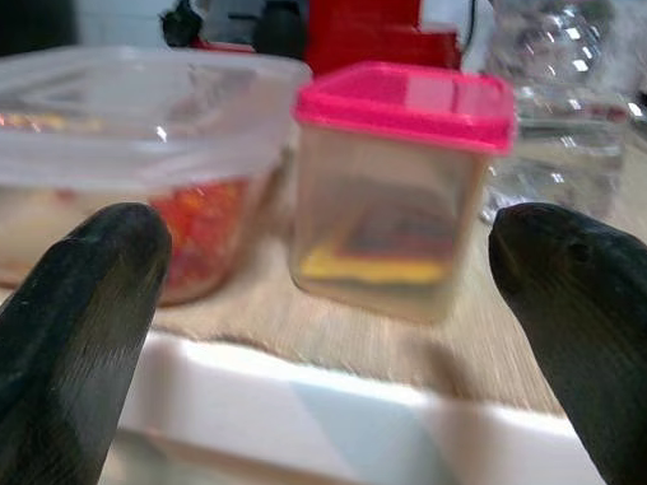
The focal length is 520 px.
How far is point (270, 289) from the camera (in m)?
0.181
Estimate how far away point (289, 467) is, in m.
0.150
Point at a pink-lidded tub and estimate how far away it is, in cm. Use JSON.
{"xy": [403, 189], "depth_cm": 15.1}
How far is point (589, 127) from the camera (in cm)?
20.6
